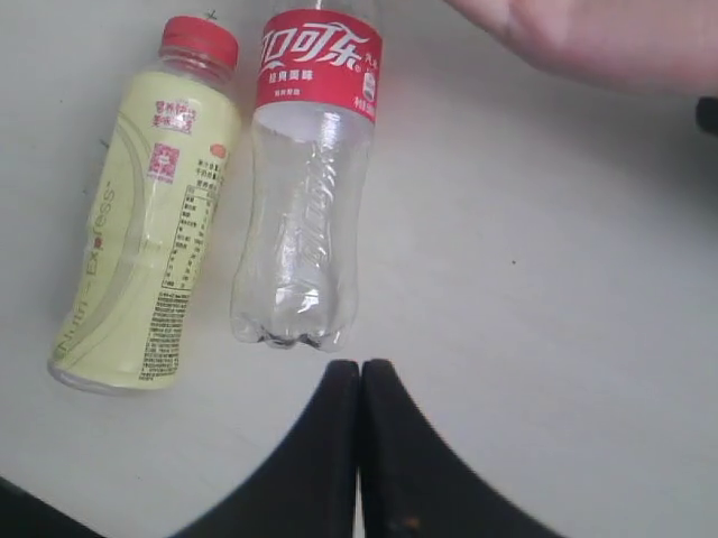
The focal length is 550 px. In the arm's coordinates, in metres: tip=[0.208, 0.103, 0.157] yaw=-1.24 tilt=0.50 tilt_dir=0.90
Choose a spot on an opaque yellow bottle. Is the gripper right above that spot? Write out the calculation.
Opaque yellow bottle: pixel (175, 135)
Where the gripper would land: (444, 330)
Error right in the image: about -0.128 m
Error up in the image: about 0.095 m
Image right, in the arm's axes = (cos(yaw), sin(yaw)) = (cos(-1.24), sin(-1.24)) = (0.325, -0.946)
Image up, in the arm's axes = (-sin(yaw), cos(yaw)) = (0.946, 0.325)
Move = error right * image right + error up * image up = -0.128 * (0.325, -0.946) + 0.095 * (0.946, 0.325) = (0.048, 0.152) m
New position = tip + move = (0.208, 0.103) + (0.048, 0.152) = (0.256, 0.255) m
Distance to move = sqrt(0.048^2 + 0.152^2) = 0.159 m
Lined up (within 0.02 m)? 0.159 >= 0.02, so no
